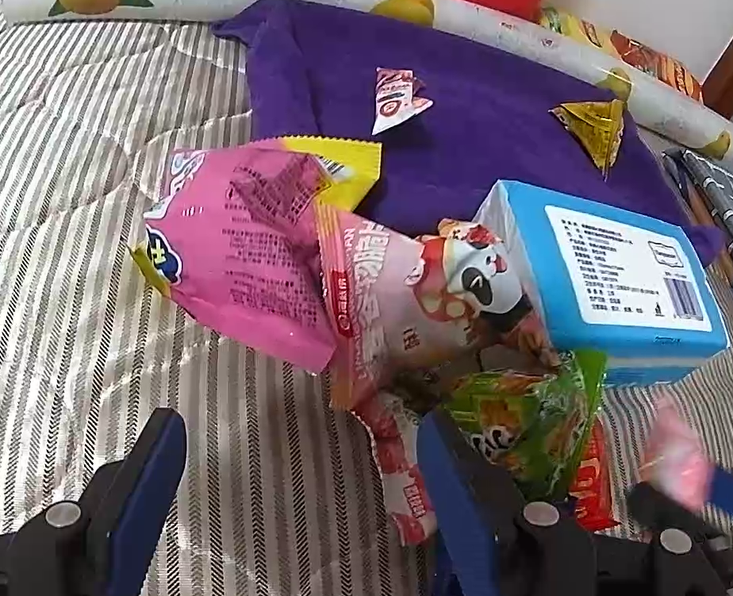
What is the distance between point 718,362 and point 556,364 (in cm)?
25.3

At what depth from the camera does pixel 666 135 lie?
1.659 ft

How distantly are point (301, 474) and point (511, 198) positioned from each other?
0.154 m

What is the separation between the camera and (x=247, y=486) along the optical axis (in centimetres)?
17.0

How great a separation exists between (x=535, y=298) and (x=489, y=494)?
0.125 metres

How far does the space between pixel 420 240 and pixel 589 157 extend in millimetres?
305

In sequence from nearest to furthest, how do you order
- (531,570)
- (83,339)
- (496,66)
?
(531,570), (83,339), (496,66)

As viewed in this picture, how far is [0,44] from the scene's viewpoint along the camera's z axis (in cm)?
26.0

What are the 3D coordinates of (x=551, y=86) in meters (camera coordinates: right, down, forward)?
(0.180, -0.195, 0.406)

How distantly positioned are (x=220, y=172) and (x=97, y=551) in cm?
14.2

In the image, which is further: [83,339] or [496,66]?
[496,66]

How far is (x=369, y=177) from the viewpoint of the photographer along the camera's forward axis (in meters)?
0.198

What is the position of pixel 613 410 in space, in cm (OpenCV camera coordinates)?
(14.2, 6.3, 24.7)

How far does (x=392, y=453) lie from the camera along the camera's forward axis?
17.2 cm

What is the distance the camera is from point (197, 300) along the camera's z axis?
176 millimetres

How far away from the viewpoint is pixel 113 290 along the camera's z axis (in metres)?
0.195

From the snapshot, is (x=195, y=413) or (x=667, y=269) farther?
(x=667, y=269)

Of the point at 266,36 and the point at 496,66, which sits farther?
the point at 496,66

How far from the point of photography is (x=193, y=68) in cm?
29.8

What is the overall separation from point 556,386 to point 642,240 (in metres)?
0.134

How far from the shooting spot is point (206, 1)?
30.5 cm

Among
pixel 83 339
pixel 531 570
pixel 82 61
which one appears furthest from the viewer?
pixel 82 61

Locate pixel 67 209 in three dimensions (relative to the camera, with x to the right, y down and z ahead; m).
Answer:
(-0.149, -0.045, 0.210)
